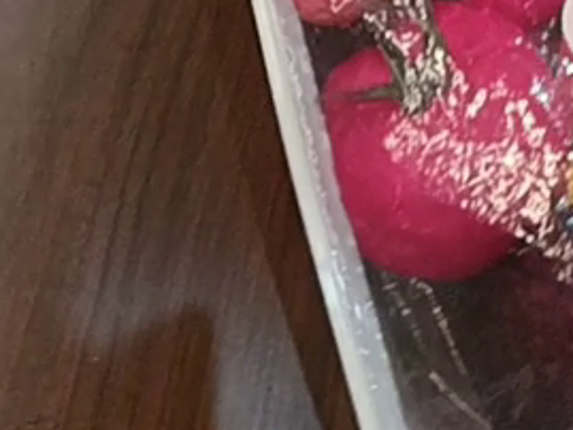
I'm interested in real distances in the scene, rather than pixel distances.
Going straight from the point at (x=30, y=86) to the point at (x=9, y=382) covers 0.09 metres.
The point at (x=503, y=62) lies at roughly 0.18 metres from the camera.
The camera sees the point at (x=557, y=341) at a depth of 0.17 metres.
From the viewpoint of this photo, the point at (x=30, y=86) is 0.22 metres away.
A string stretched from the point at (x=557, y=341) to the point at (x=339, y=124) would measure 0.08 metres.
